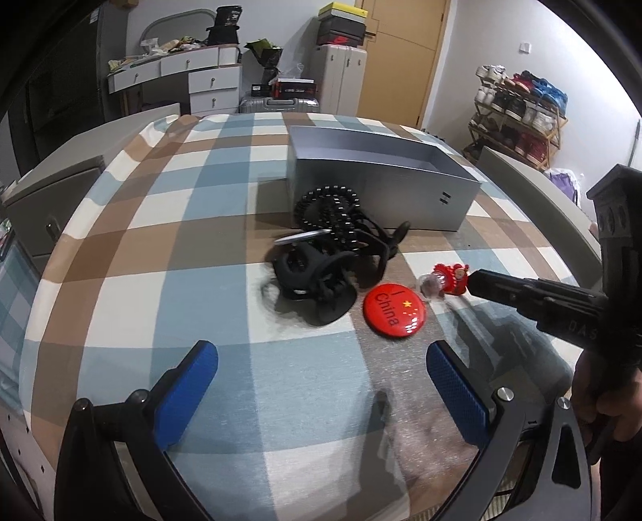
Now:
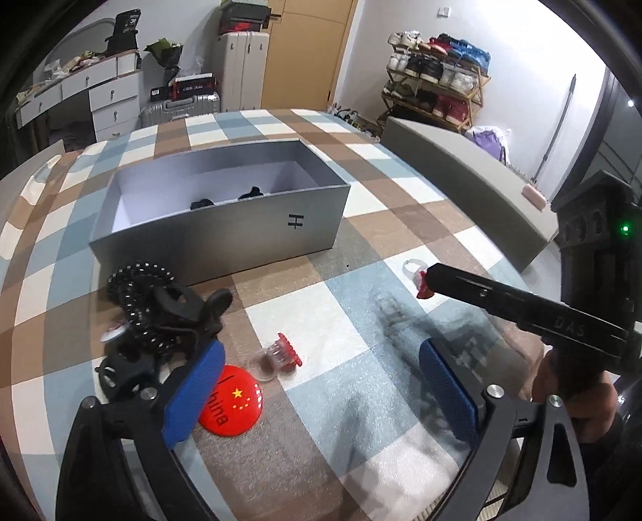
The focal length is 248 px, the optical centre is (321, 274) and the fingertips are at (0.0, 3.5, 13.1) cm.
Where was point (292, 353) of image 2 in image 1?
[451, 280]
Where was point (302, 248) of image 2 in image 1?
[438, 224]
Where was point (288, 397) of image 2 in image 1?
[438, 319]
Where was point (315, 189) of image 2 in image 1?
[460, 178]
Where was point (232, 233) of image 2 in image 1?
[399, 192]
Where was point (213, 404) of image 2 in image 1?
[386, 308]
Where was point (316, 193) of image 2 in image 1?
[461, 181]
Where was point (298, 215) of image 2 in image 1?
[447, 194]
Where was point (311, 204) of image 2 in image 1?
[455, 189]
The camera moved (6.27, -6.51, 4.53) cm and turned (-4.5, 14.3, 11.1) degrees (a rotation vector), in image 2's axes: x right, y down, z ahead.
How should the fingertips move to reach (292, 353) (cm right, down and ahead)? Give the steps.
Same point in image 1: (451, 280)
Lens distortion: noticeable, but triangulation still works here
With the camera's turn undone = (451, 280) rotated by (4.5, -14.3, -11.1) degrees = (378, 244)
Disparity in y = 244 − 353 = -109 px
Pixels from centre = 244 − 274 = -30 px
Depth = (focal length × move down − pixels from centre × move ahead) / disparity = (248 × (-6.51) − (-30) × 4.53) / (-109) = (-1614.48 − (-135.9)) / (-109) = -1478.58 / (-109) = 13.6 cm
Right of the camera ≈ -1.7 cm
Down from the camera ≈ 4.5 cm
From the fingertips = (right, down, depth) − fingertips = (-1.7, 4.5, 13.6) − (0.0, 3.5, 13.1) = (-1.7, 1.0, 0.5) cm
Between the fingers? maybe
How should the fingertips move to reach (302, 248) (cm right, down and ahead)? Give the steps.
Same point in image 1: (438, 224)
Lens distortion: too large to triangulate
Estimated depth ≈ 19.7 cm
Right of the camera = (x − centre x) × depth / focal length = (302 − 321) × 19.7 / 248 = -1.5 cm
Down from the camera = (y − centre y) × depth / focal length = (248 − 274) × 19.7 / 248 = -2.1 cm
From the fingertips = (right, down, depth) − fingertips = (-1.5, -2.1, 19.7) − (0.0, 3.5, 13.1) = (-1.5, -5.6, 6.6) cm
Between the fingers? no
